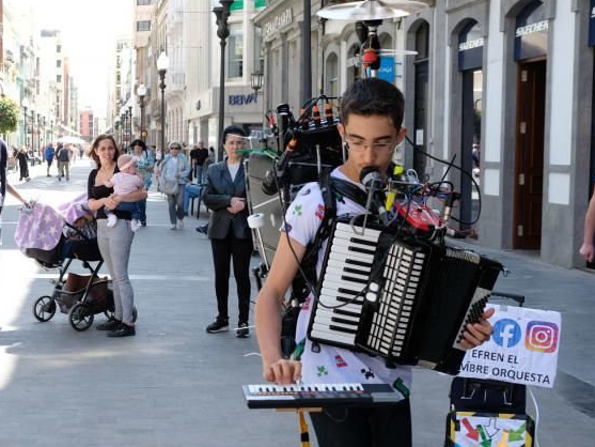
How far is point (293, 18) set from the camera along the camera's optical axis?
33952 mm

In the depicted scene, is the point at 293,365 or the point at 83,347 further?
the point at 83,347

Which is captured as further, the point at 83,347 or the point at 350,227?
the point at 83,347

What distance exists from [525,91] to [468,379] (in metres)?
12.6

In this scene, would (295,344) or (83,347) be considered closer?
(295,344)

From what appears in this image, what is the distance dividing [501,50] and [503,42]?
0.51 ft

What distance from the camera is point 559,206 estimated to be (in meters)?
15.2

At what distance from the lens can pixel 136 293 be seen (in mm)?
11963

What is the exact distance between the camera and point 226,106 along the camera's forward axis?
172 feet

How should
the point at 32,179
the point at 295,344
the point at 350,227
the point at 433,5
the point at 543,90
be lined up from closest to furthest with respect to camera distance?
1. the point at 350,227
2. the point at 295,344
3. the point at 543,90
4. the point at 433,5
5. the point at 32,179

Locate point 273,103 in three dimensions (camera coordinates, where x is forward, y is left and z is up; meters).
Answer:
(38.30, 0.83, 4.25)

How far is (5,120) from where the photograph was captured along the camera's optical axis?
7050 centimetres

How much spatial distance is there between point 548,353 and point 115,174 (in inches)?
196

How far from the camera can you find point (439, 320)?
3.10m

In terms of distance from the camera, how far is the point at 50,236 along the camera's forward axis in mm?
9631

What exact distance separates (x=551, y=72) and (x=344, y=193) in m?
13.1

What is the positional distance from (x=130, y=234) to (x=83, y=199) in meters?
0.62

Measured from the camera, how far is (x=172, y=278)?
44.0 ft

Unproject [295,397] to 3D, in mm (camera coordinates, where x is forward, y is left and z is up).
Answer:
(2898, 6, -466)

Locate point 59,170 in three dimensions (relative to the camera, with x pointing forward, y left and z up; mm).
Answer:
(51215, 11324, 2514)

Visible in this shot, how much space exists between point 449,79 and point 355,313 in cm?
1741

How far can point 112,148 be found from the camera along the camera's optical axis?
9.67 m

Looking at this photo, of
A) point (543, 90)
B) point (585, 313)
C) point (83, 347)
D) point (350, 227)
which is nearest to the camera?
point (350, 227)
